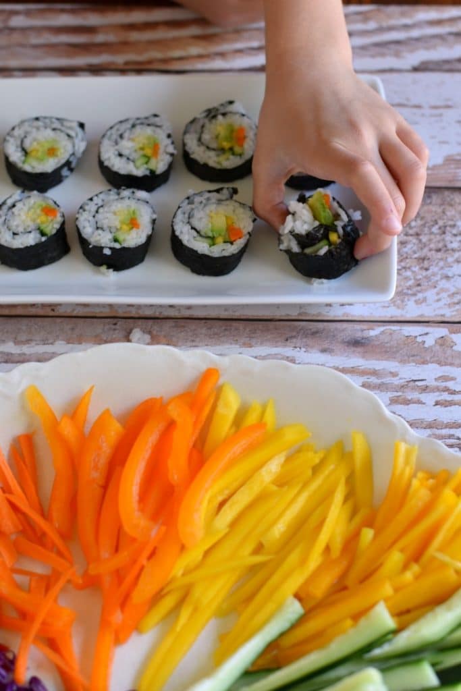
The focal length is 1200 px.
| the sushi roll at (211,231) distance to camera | 56.8 cm |
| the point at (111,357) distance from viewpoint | 52.8 cm |
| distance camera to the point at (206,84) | 61.7 cm |
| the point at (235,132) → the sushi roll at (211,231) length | 6.1 cm |
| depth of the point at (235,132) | 59.7 cm |
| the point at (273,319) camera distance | 57.3 cm |
